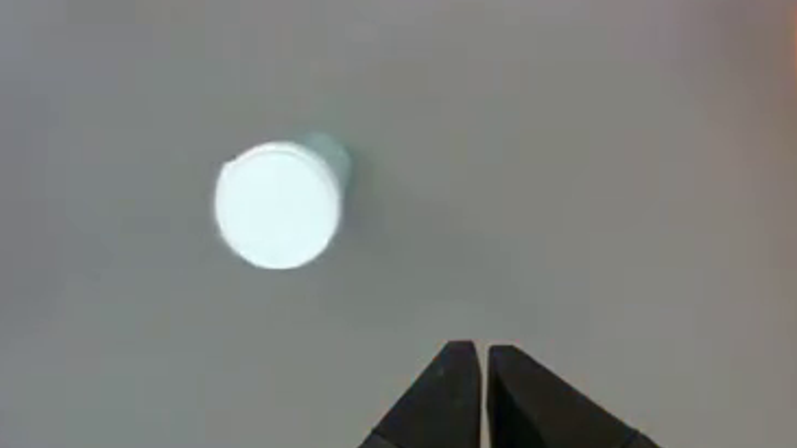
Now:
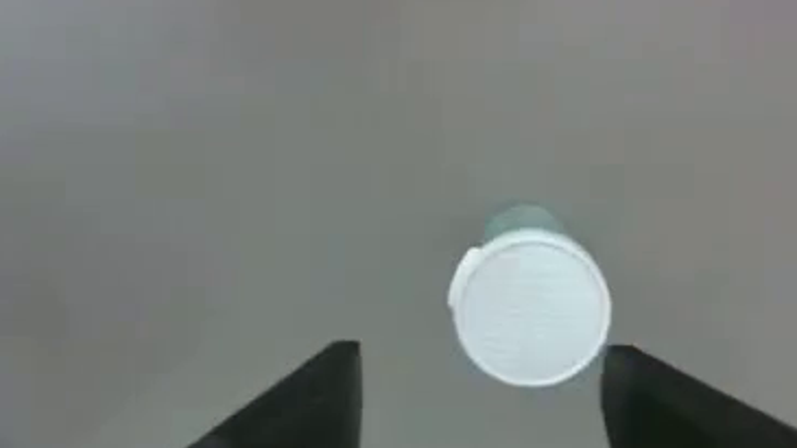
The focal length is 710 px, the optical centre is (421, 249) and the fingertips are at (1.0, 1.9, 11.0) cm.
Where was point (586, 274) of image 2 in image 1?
[319, 176]
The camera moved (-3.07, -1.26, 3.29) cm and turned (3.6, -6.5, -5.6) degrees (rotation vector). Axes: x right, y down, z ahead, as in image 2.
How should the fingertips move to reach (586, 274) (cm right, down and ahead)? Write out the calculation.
Same point in image 1: (319, 176)
Lens distortion: small
Corrected for the turn = (319, 176) rotated by (-3.6, 6.5, 5.6) degrees = (406, 216)
Shift in x = 406 - 586 = -180 px
Pixels from centre = 406 - 421 = -15 px
Depth = (focal length * move right - pixels from centre * move ahead) / shift = (710 * (-3.07) - (-15) * 3.29) / (-180) = (-2179.7 - (-49.35)) / (-180) = -2130.35 / (-180) = 11.8 cm
Right of the camera = (x - centre x) * depth / focal length = (586 - 421) * 11.8 / 710 = 2.7 cm
Down from the camera = (y - centre y) * depth / focal length = (274 - 249) * 11.8 / 710 = 0.4 cm
Offset = (right, down, depth) - fingertips = (2.7, 0.4, 11.8) - (1.0, 1.9, 11.0) = (1.7, -1.5, 0.8) cm
Would the fingertips close on that exact spot? maybe
